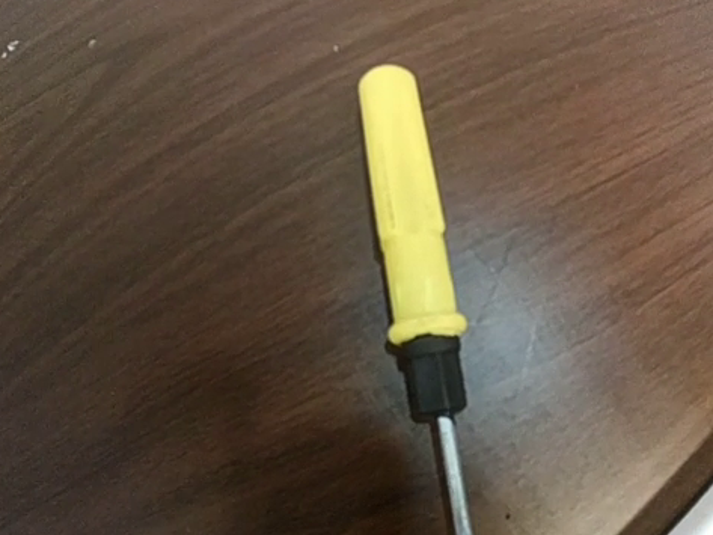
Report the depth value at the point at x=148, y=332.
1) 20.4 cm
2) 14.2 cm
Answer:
2
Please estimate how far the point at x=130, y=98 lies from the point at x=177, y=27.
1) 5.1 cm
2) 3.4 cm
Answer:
2
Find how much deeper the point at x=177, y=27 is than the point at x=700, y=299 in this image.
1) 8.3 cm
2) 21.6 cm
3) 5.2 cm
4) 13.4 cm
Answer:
3
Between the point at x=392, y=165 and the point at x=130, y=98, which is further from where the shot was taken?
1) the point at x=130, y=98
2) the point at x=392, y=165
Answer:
1
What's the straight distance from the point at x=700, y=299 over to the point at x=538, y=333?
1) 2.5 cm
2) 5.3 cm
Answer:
2
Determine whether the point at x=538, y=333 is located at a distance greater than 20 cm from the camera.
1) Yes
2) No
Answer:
2
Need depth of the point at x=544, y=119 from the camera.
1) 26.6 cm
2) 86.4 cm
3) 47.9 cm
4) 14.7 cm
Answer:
4
